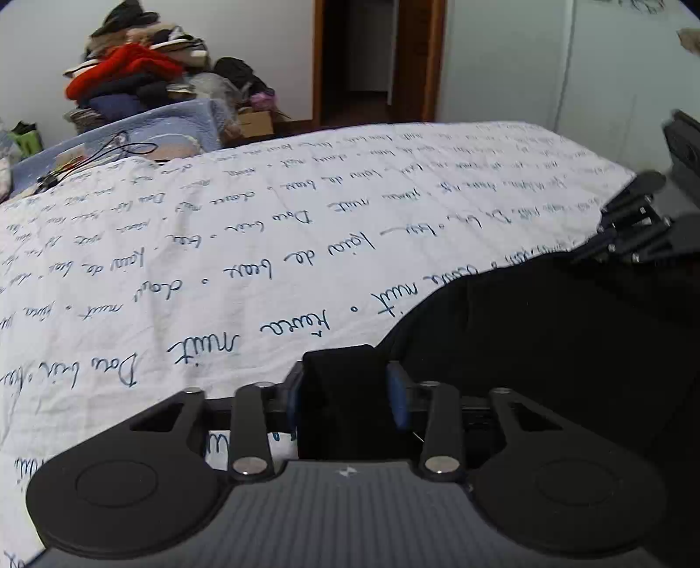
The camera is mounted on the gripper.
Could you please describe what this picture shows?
A gripper is holding part of a black cloth on a white sheet covered in cursive writing, with another gripper at the right and a pile of clothes in the background.
Determine whether the bed at 306,209 is located at a distance greater than 15 centimetres from the camera. (Y/N)
Y
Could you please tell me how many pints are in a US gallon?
Eight pints.
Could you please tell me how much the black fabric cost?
I'm afraid the photo doesn't show what it cost.
Under 80 centimetres from the camera, the point at 256,122? (Y/N)
N
